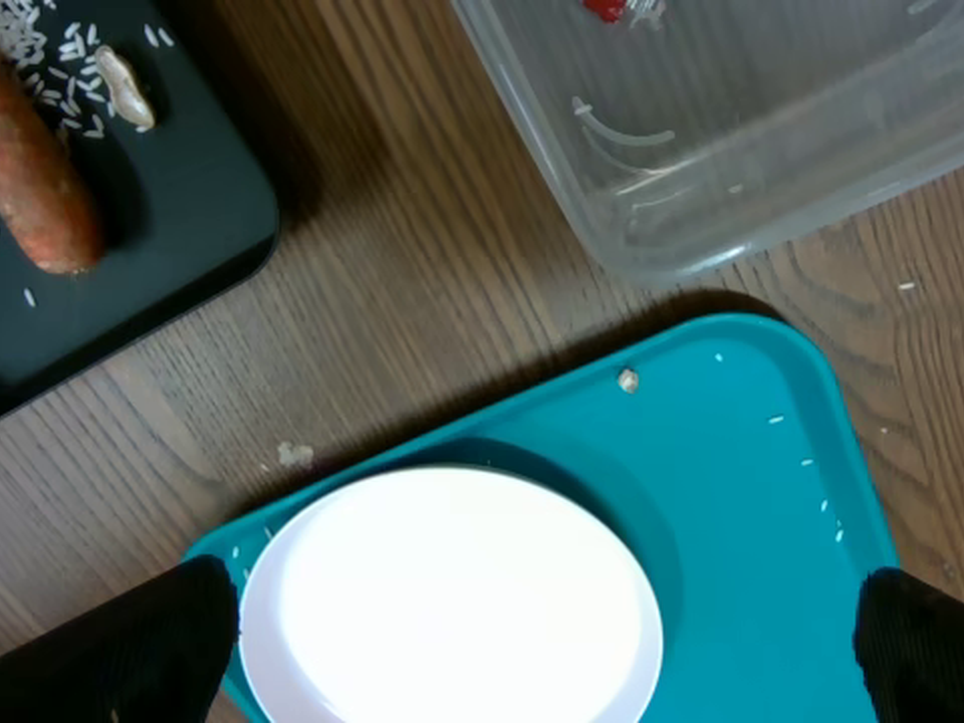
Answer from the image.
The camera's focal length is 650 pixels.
Along the tool axis, the orange sausage @ column 31, row 179 sits beyond the tool tip by 14.9 cm.
The gap from the gripper tips to the teal tray @ column 709, row 460 is around 20.1 cm.
The left/right displacement of the orange sausage @ column 31, row 179 relative to the tool tip is 17.3 cm left.
The approach depth from the fingertips to the black tray @ column 177, row 181 is about 17.3 cm.
For pointing at the orange sausage @ column 31, row 179, the required shift in the wrist image is up.
In this image, the black tray @ column 177, row 181 sits on the gripper's left.
